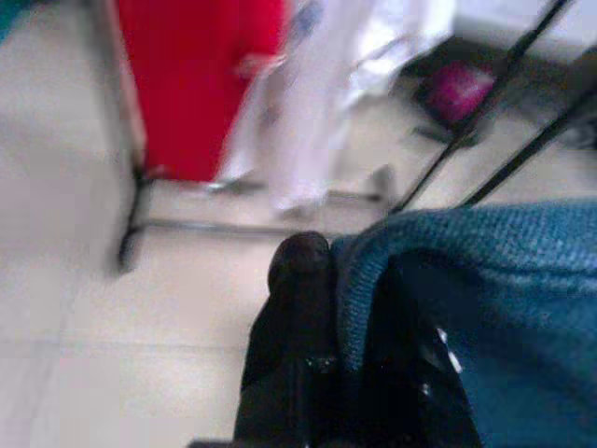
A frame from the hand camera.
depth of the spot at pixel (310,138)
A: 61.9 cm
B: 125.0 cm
A
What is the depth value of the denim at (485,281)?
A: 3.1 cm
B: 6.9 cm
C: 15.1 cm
B
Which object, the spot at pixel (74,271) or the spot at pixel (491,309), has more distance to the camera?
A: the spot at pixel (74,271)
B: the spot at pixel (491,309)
A
